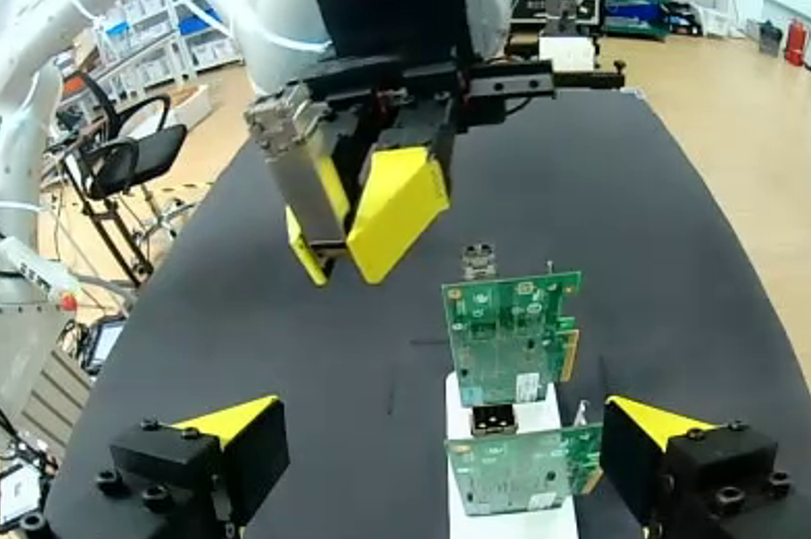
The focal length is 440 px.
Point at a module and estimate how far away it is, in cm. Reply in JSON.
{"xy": [513, 338], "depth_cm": 22.5}
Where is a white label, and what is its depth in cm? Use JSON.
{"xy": [525, 384], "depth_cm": 25.6}
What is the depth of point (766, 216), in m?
1.52
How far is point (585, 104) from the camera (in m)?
0.64
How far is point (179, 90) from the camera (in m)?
3.02
